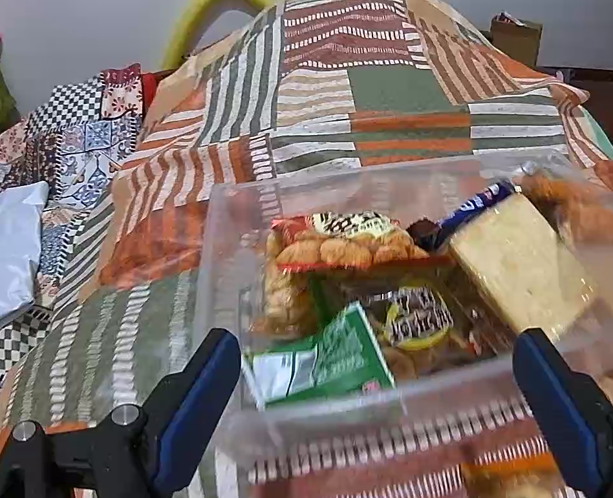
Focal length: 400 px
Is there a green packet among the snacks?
Yes, there is
Am I right that the striped quilt at (377, 95) is closer to the camera than the spot at (159, 60), or not?
Yep.
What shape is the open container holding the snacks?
Roughly rectangular
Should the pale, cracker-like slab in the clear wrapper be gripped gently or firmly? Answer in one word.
Gently
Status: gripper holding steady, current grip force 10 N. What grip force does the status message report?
The status message reports a grip force of 10 N.
